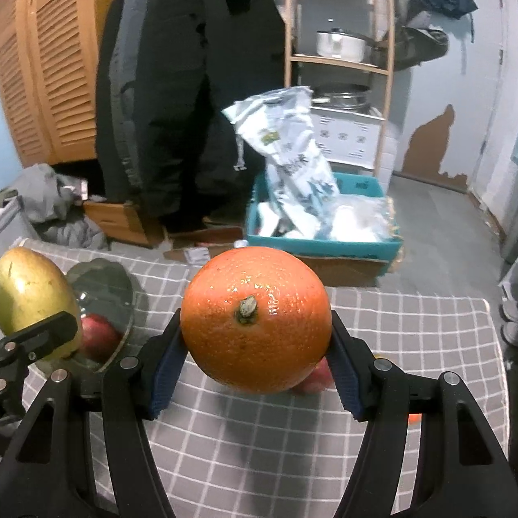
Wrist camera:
Prompt: How broad is the large orange located at (256, 315)?
Response: 57 mm

Prompt: Say how far the large orange located at (256, 315) is from the red apple located at (101, 339).
Response: 342 mm

Prompt: Which of the large orange located at (256, 315) or the red apple located at (101, 339) is the shorter distance from the camera?
Response: the large orange

